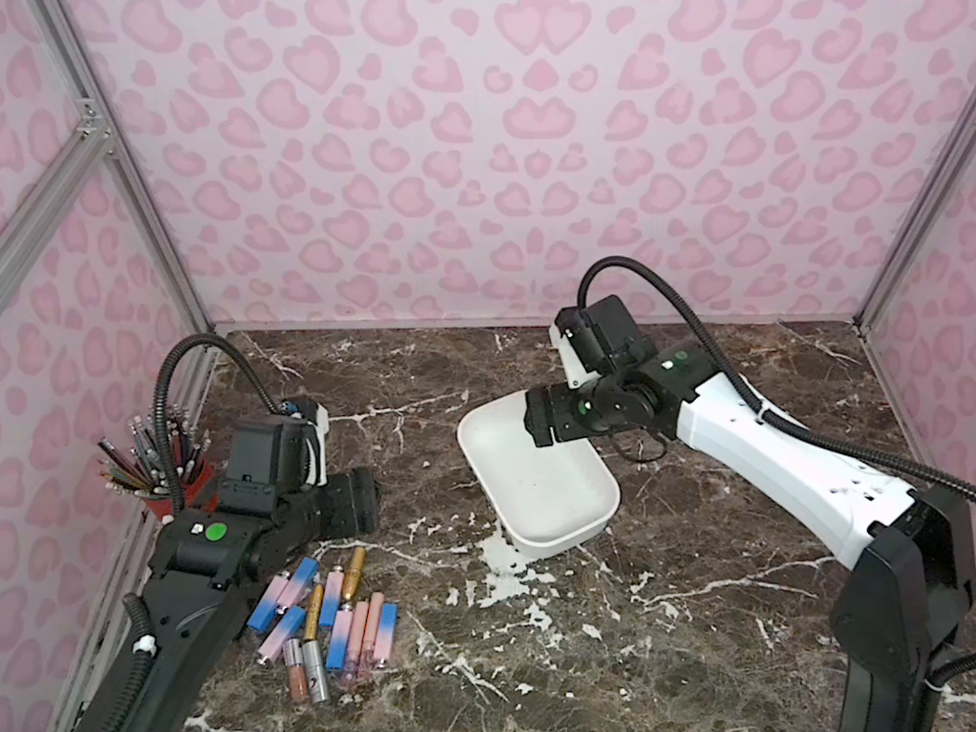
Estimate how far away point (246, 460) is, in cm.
57.9
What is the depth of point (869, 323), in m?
1.254
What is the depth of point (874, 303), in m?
1.226
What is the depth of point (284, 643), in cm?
86.6
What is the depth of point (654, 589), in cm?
92.3
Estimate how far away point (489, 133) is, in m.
1.007
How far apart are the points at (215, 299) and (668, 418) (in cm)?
91.8
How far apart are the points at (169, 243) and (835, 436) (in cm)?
110.0
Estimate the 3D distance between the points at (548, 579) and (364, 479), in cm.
34.2
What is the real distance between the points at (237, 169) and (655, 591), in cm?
85.5
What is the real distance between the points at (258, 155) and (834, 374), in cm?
98.3
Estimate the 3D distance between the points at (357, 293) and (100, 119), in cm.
45.4
